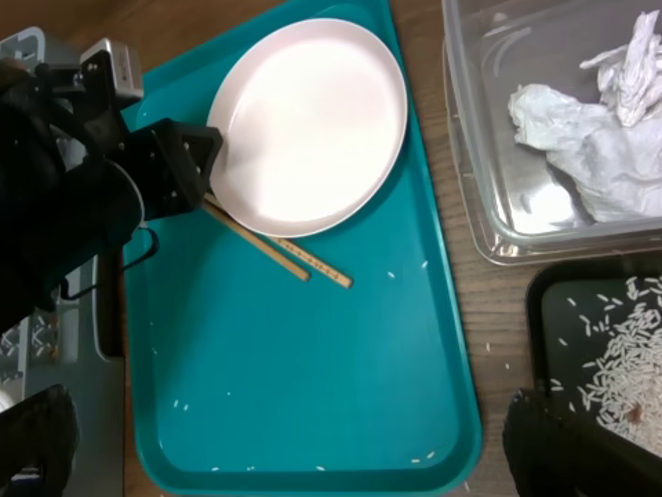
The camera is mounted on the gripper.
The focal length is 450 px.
* **gripper-frame up/down to the white napkin located at (x=628, y=142):** 2.0cm up
* **the plate located at (x=309, y=116) vert. offset from the gripper's centerline, wrist cam:** 1.2cm up
* **lateral correction for the teal tray located at (x=299, y=377):** 0.8cm to the right
* **lateral correction for the white napkin located at (x=628, y=142):** Right
